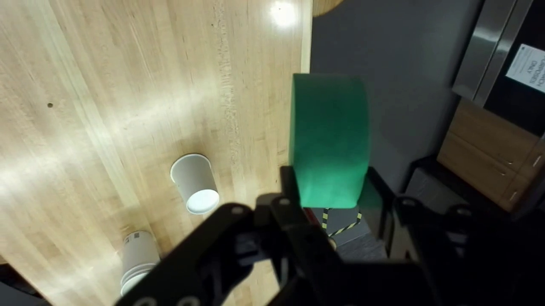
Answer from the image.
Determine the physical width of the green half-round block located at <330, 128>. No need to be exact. 4 cm
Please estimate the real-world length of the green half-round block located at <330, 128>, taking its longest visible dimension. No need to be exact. 7 cm
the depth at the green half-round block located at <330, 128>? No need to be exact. 15 cm
